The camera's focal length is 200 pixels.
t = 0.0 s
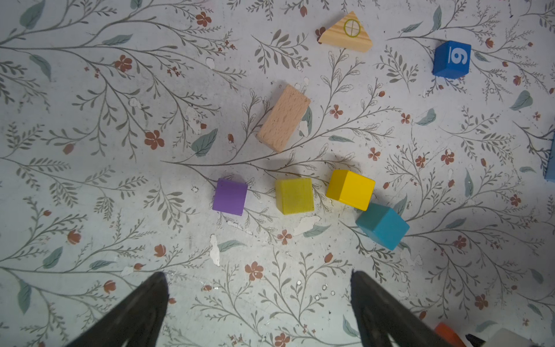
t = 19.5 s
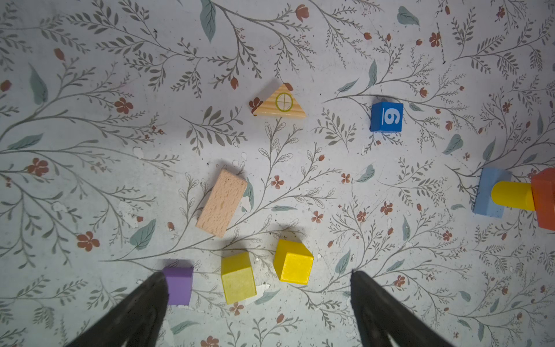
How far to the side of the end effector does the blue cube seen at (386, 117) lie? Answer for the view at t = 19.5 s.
Right: 5.6 inches
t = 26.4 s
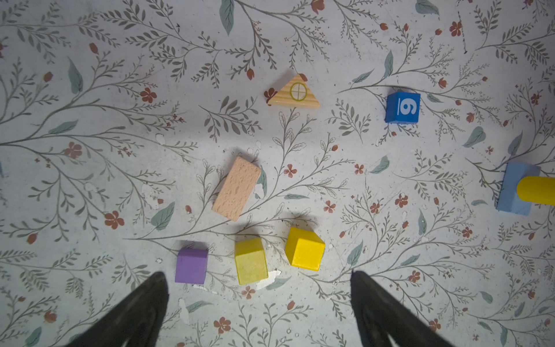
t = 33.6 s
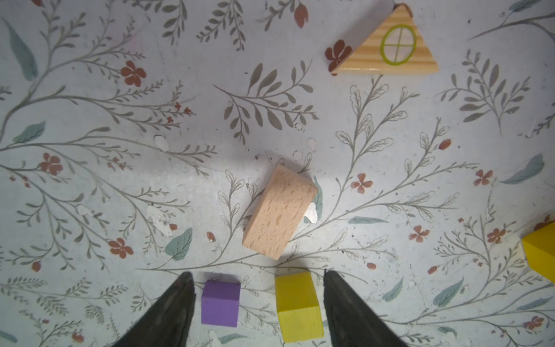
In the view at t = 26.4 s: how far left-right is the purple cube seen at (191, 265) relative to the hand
Left: 2.8 inches
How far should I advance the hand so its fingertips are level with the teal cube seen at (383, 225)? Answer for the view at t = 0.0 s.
~3.4 inches
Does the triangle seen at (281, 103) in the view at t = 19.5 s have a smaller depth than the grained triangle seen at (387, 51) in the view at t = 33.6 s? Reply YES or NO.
NO
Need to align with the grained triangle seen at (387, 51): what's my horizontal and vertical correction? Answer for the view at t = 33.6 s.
Right: 2.7 inches, then up: 3.7 inches
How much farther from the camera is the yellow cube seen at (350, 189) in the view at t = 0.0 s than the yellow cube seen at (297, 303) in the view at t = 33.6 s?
1.9 inches
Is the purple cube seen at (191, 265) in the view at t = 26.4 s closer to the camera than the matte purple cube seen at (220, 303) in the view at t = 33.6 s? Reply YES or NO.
NO
